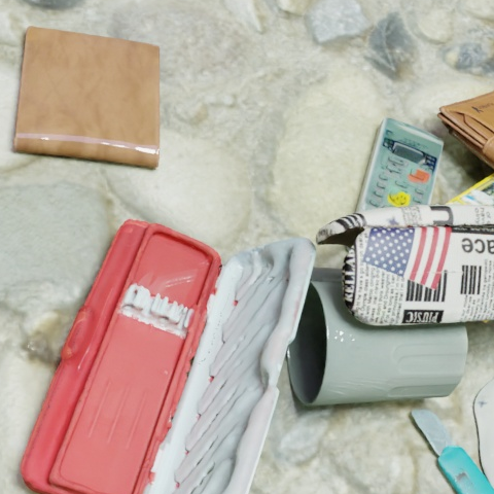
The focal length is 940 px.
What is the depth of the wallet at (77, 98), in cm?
69.9
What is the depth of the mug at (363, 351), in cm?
66.0
